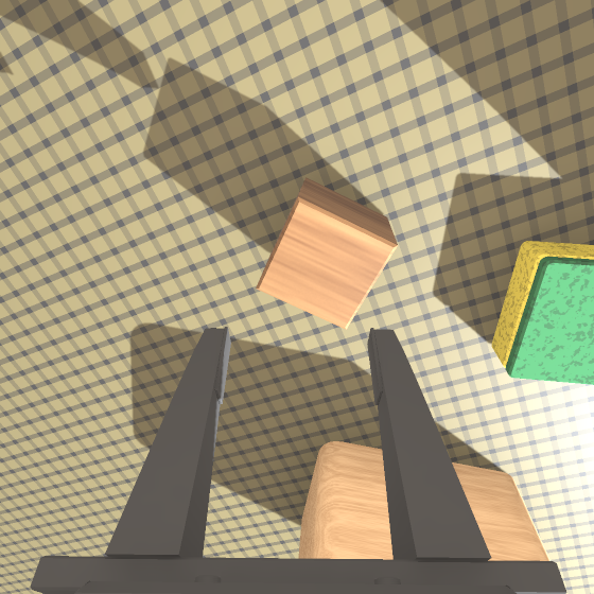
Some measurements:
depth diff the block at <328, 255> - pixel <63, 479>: -13.9 centimeters.
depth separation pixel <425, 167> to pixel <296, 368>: 5.4 centimeters.
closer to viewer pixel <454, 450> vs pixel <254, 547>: Pixel <454, 450>.
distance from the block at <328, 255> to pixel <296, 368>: 9.6 centimeters.
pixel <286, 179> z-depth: 19.0 centimeters.
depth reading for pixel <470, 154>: 17.8 centimeters.
